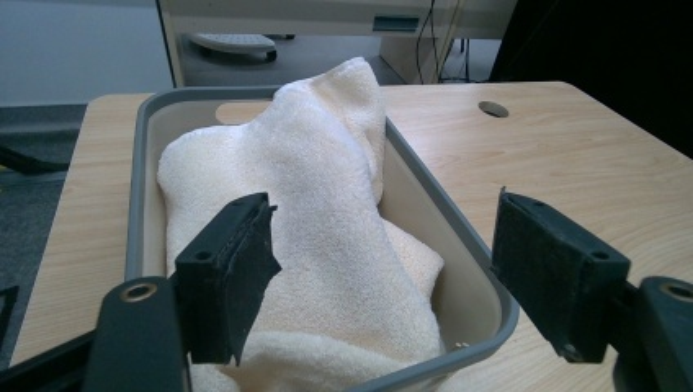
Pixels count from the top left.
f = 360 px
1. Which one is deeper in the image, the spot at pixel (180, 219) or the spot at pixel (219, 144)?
the spot at pixel (219, 144)
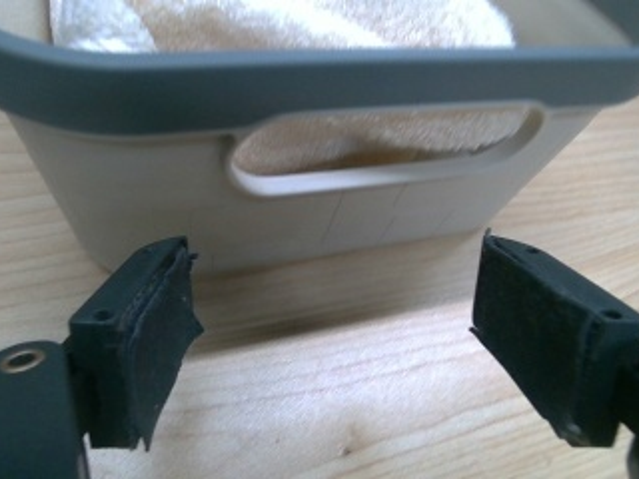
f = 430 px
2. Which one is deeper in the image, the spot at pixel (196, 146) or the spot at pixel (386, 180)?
the spot at pixel (386, 180)
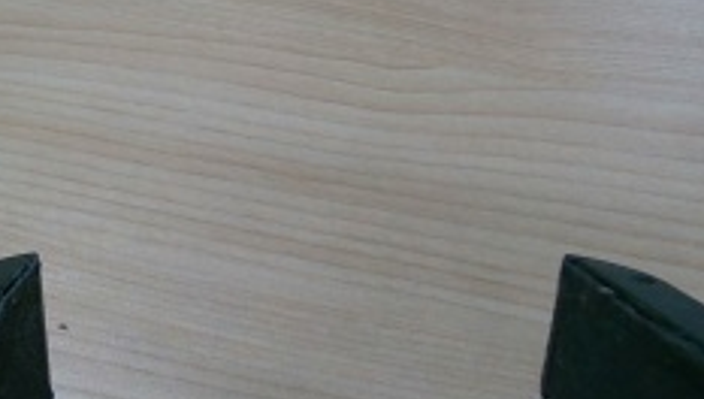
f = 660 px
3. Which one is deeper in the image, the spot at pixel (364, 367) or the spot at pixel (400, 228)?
the spot at pixel (400, 228)
